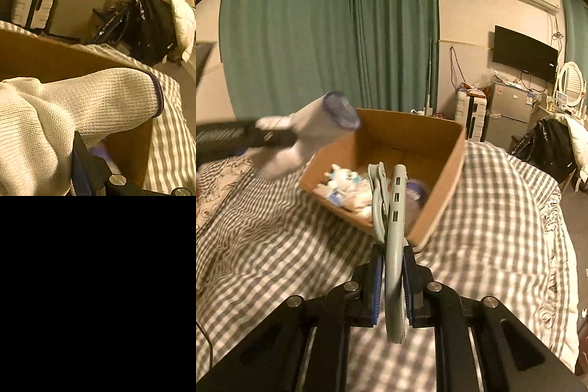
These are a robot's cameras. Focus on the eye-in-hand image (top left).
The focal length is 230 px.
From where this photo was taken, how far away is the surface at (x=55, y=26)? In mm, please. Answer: 1838 mm
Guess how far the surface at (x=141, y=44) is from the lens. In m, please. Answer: 1.245 m
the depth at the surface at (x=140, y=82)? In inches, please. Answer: 5.0 in
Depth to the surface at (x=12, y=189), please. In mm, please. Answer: 92 mm
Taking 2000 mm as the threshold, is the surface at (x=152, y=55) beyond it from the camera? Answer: no
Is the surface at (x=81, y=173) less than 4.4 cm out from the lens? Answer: no
